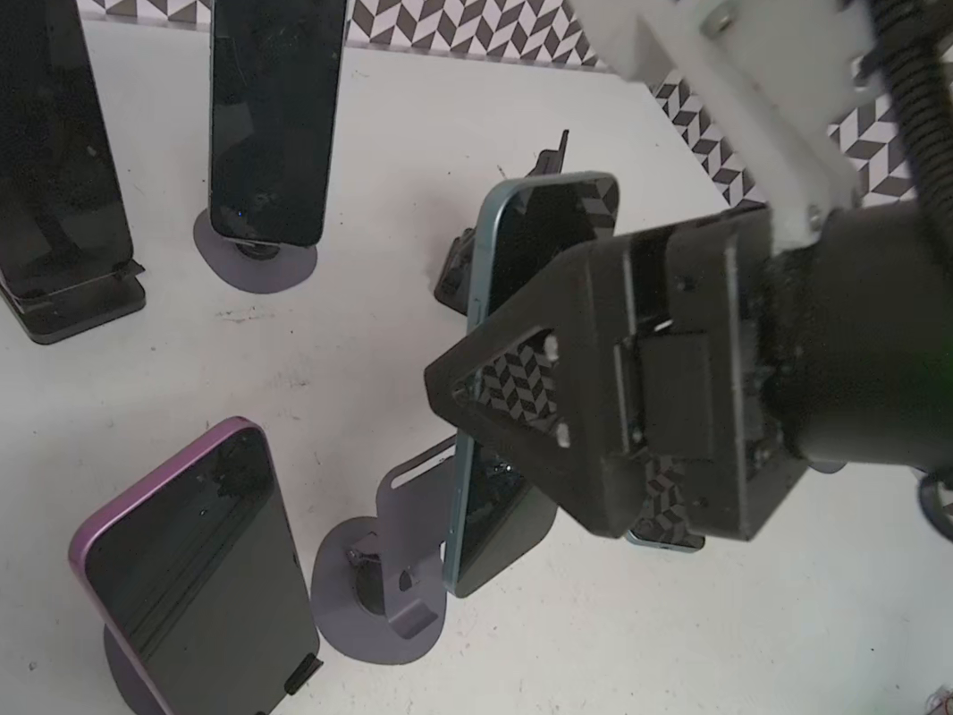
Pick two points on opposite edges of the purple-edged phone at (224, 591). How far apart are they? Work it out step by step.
True span ~ 7.7 cm
Edges: (129, 656), (294, 544)
Span in the image = sqrt((294 - 129)**2 + (656 - 544)**2) = 199 px
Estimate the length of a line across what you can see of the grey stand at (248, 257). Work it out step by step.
True span ~ 8.3 cm
Edges: (193, 239), (307, 278)
Span in the image = sqrt((307 - 193)**2 + (278 - 239)**2) = 120 px
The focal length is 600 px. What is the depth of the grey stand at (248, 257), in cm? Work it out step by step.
Depth = focal length * true span / span in the image = 600 * 8.3 / 120 = 41.5 cm
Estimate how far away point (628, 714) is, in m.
0.376
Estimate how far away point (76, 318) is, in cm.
36.0
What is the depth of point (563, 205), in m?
0.191
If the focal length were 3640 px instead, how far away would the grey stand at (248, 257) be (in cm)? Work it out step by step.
Depth = focal length * true span / span in the image = 3640 * 8.3 / 120 = 251.8 cm
